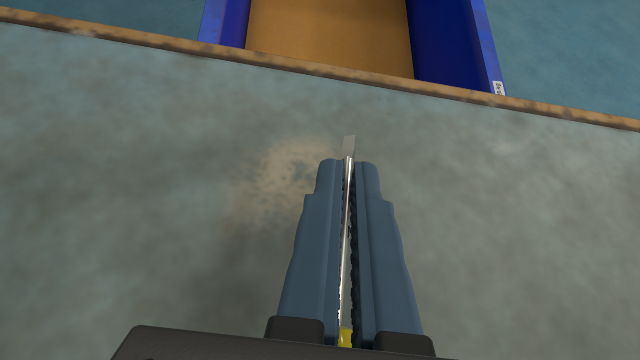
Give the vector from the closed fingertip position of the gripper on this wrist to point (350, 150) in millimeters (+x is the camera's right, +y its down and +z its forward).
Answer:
(2, -13, 7)

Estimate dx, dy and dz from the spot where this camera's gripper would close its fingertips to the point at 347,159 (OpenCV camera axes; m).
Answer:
(0.001, -0.008, 0.004)

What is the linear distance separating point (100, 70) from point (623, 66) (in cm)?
197.4

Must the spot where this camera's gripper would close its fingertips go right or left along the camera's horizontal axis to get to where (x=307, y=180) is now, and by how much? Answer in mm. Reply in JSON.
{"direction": "left", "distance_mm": 21}

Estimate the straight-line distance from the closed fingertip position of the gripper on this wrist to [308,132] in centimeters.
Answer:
6.1

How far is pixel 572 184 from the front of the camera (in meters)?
0.232

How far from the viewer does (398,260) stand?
0.098 m

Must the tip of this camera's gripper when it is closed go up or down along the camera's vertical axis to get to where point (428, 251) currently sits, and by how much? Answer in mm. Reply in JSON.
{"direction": "down", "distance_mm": 44}

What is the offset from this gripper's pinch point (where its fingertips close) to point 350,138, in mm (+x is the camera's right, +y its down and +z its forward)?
(3, -20, 12)

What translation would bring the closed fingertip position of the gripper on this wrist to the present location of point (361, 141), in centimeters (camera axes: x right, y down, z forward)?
(1.4, -2.3, 5.3)

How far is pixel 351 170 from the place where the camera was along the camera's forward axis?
17.0 cm

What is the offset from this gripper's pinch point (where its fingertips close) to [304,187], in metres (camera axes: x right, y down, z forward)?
(-0.022, 0.007, 0.033)

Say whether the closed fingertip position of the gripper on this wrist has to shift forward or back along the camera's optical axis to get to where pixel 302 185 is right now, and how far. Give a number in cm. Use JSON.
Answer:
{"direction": "forward", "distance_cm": 3.4}

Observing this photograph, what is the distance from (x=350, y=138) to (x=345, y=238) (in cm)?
5.4

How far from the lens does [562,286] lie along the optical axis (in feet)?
0.661

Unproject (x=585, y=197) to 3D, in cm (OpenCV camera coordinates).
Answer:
(17.9, 1.2, 23.0)

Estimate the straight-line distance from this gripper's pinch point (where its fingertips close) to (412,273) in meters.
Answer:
0.071

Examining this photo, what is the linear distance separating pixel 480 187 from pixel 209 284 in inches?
6.84

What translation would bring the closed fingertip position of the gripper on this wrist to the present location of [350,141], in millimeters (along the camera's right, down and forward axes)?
(3, -18, 11)

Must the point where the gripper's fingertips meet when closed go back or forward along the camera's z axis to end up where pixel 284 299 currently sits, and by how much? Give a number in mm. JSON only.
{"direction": "back", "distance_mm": 85}
